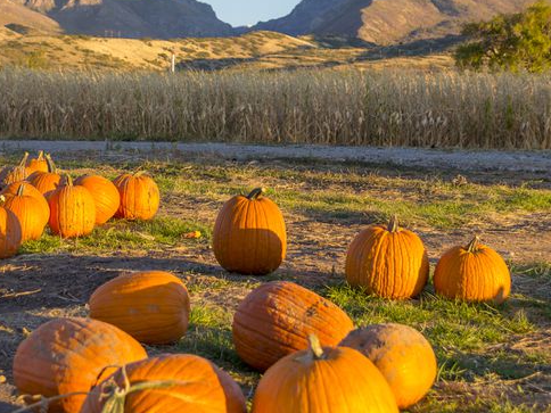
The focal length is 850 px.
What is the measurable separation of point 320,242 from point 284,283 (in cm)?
346

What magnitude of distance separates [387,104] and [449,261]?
1337 centimetres

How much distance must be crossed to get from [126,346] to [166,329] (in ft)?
2.98

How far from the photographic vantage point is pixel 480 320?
557 centimetres

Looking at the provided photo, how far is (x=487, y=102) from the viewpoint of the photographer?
18.6 meters

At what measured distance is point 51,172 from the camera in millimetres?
8560

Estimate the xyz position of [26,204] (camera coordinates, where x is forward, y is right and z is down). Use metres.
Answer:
(6.91, -2.05, -0.02)

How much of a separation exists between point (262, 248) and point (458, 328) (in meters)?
1.60

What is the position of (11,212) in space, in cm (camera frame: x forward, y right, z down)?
(665, -208, 5)

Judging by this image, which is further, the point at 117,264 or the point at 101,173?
the point at 101,173

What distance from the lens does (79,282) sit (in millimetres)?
5899

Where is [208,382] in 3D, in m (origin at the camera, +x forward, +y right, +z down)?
(3.05, -0.24, 0.62)

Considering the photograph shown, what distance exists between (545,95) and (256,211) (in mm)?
14095

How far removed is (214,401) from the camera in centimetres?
302

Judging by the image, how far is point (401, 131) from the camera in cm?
1893

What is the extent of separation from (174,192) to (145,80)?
11.4 meters

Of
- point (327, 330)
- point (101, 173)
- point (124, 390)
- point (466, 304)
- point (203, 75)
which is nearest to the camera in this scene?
point (124, 390)

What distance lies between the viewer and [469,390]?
4.23 m

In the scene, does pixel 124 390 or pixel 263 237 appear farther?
pixel 263 237

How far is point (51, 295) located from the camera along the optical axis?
5.64 metres

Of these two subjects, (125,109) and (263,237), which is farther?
(125,109)

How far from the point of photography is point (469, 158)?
15.9 metres

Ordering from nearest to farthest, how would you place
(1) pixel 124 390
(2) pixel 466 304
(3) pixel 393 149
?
(1) pixel 124 390
(2) pixel 466 304
(3) pixel 393 149
